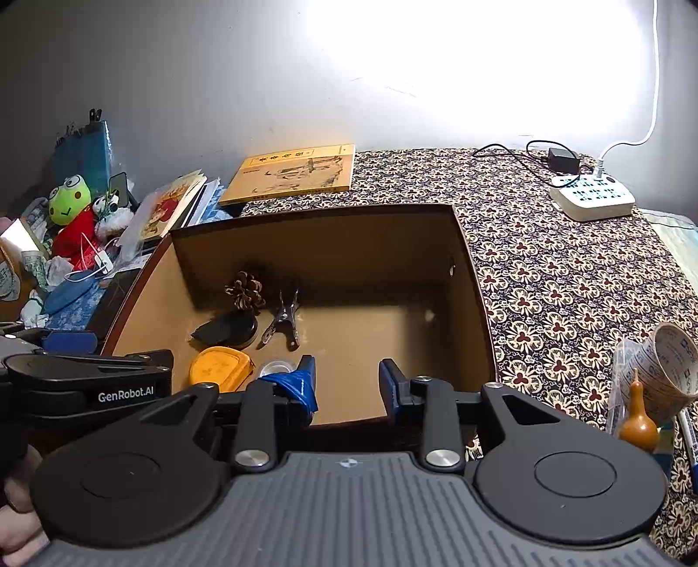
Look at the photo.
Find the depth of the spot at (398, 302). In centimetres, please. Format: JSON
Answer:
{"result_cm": 36.5}
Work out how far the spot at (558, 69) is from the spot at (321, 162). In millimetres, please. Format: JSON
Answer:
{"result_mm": 550}
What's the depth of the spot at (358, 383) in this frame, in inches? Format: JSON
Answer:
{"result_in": 11.9}
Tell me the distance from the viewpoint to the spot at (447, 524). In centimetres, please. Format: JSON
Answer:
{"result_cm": 3.9}
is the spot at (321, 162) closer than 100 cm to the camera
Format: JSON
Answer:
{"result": true}
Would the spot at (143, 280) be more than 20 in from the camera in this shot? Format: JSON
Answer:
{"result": false}
